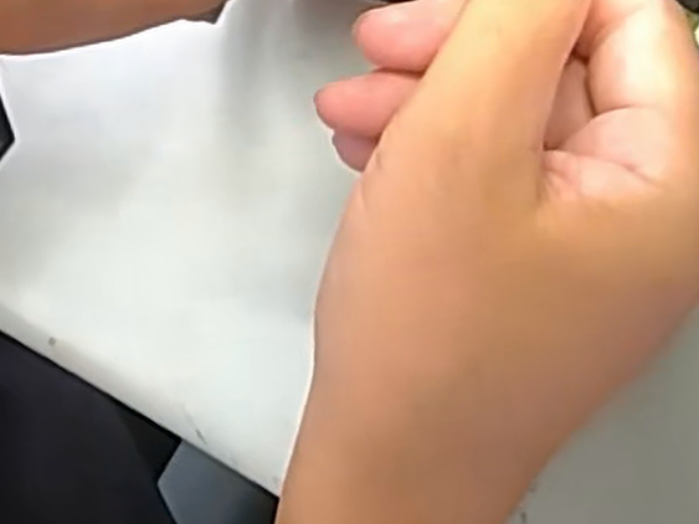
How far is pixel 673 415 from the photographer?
0.985 ft

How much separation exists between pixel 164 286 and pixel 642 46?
0.19 metres

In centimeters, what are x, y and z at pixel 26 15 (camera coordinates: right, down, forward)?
(-6.8, -5.2, 20.9)

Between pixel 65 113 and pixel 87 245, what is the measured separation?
0.05 m

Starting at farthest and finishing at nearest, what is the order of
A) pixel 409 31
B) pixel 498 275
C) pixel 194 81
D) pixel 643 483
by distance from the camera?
1. pixel 194 81
2. pixel 643 483
3. pixel 409 31
4. pixel 498 275

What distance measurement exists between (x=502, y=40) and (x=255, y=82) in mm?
177

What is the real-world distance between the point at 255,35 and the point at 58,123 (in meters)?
0.07

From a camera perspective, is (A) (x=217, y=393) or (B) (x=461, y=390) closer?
(B) (x=461, y=390)

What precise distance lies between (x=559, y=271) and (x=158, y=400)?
185mm

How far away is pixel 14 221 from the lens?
13.13 inches

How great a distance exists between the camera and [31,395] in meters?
0.45

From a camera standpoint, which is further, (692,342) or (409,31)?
(692,342)

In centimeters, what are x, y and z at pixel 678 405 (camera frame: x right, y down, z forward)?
(10.5, 4.6, 30.1)

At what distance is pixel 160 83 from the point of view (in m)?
0.34

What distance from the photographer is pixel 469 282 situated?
0.17 m

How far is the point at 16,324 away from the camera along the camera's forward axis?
0.33m

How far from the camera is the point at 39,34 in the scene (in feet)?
0.72

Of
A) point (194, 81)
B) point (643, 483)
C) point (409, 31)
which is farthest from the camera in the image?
point (194, 81)

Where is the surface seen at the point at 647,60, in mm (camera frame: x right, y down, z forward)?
(58, -39, 185)

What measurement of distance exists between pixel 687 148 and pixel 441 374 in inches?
2.40

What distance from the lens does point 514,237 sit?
16.8cm

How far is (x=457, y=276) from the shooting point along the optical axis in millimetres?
168
